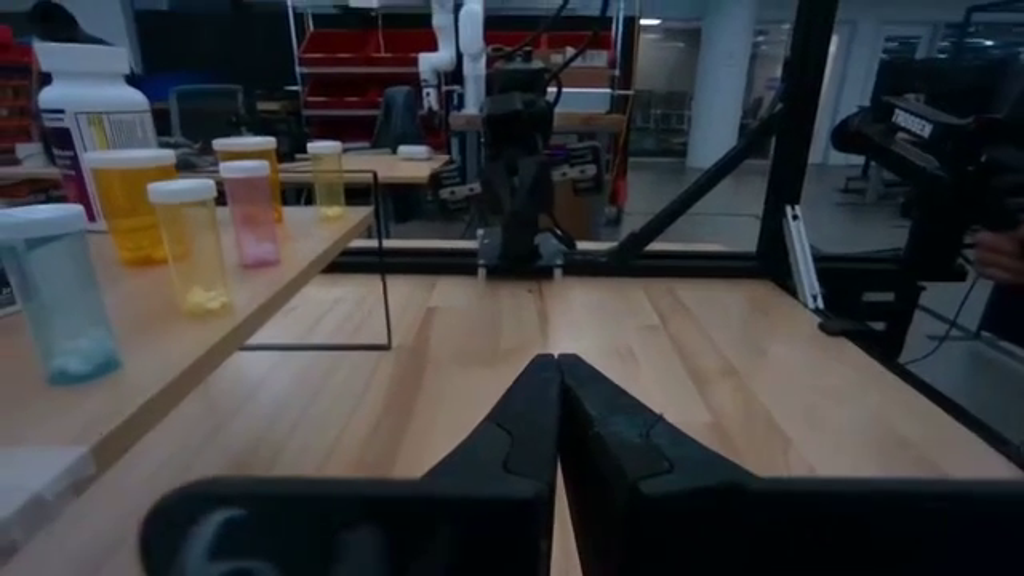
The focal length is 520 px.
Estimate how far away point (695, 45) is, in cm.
478.5
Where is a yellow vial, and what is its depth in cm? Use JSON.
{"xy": [189, 242], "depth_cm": 23.6}
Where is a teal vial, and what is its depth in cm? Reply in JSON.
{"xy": [58, 296], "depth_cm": 18.3}
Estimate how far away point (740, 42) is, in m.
4.731
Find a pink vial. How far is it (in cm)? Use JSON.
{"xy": [248, 208], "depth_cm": 30.5}
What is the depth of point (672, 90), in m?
4.912
